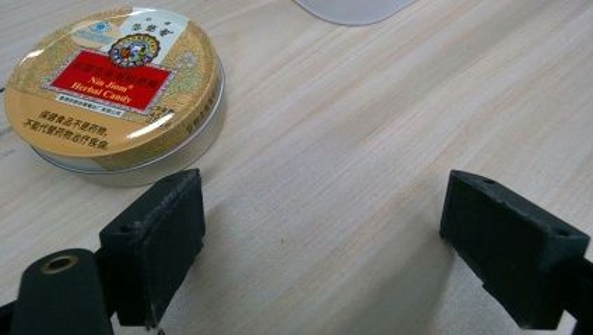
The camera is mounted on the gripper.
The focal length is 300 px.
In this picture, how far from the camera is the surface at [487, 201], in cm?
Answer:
about 7 centimetres
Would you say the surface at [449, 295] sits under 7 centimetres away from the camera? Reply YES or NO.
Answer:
NO
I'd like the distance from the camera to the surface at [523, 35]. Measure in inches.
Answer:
about 6 inches
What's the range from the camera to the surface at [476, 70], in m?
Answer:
about 0.14 metres
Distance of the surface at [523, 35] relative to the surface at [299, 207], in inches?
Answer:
about 6 inches
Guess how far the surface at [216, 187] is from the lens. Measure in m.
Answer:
about 0.11 metres
